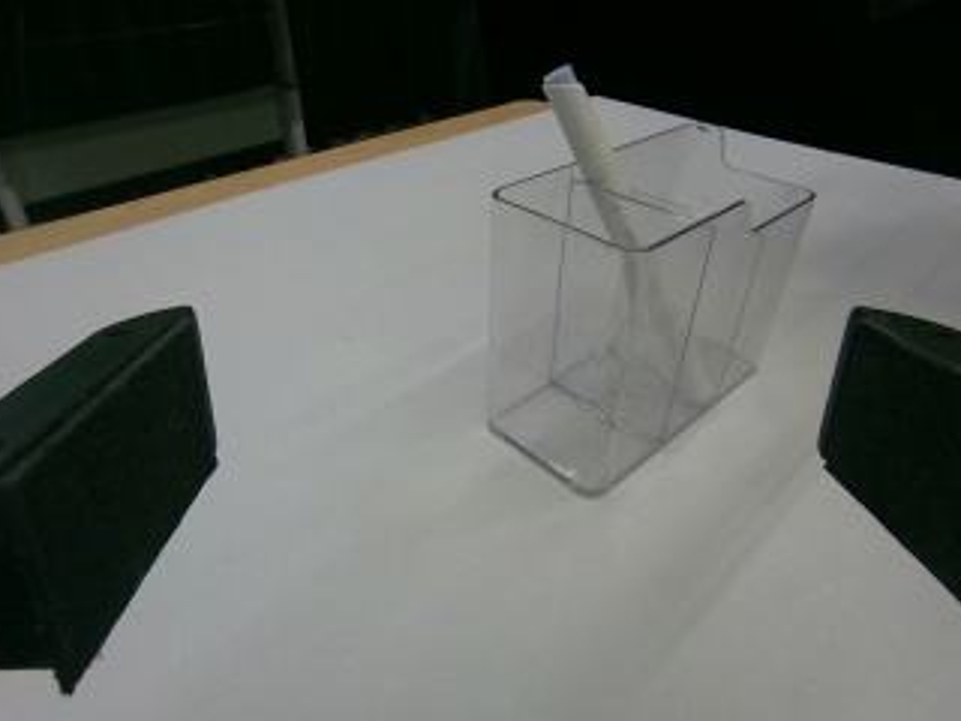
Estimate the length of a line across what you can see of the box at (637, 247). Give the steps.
Physical size ≈ 15.9 cm
Edge pixels: (547, 470), (687, 125)
Size in the image = √((687 − 547)² + (470 − 125)²) = 372 px
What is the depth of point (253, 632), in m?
0.201
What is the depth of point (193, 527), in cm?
23.5
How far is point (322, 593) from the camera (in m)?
0.213
